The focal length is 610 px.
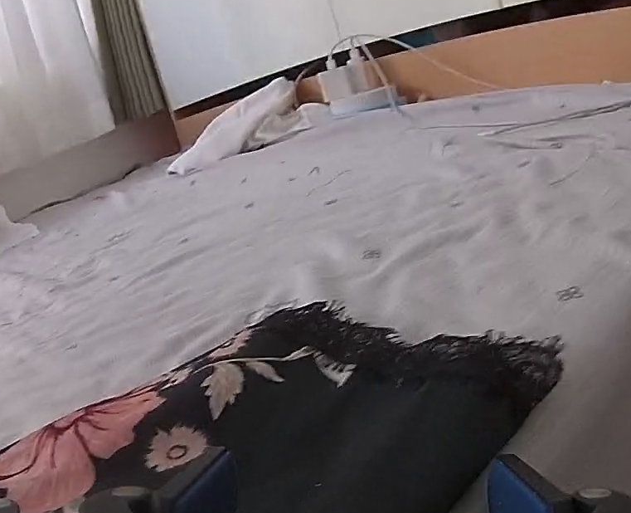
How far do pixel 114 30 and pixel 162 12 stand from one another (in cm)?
25.7

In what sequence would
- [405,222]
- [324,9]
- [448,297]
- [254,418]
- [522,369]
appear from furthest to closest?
[324,9], [405,222], [448,297], [254,418], [522,369]

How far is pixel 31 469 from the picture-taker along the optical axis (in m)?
0.236

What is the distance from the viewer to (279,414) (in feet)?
0.713

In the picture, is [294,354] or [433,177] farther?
[433,177]

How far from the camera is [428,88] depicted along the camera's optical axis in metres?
1.019

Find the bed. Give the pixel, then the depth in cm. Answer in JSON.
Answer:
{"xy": [538, 212], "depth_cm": 34.8}

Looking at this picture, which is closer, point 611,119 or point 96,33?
point 611,119

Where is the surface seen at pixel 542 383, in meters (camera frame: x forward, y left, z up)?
(0.191, -0.074, -0.041)

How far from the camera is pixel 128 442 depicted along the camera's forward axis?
0.229m

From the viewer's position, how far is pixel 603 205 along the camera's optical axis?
32.7 cm

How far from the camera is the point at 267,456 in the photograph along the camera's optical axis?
19.9 cm

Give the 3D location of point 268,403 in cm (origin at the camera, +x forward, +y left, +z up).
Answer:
(22.5, 1.8, -5.4)

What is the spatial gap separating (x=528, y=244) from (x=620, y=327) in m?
0.102

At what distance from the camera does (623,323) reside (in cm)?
21.6

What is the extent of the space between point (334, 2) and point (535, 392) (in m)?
1.064

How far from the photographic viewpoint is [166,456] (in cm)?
21.7

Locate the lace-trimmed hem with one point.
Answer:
(439,354)

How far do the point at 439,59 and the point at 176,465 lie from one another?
908 millimetres
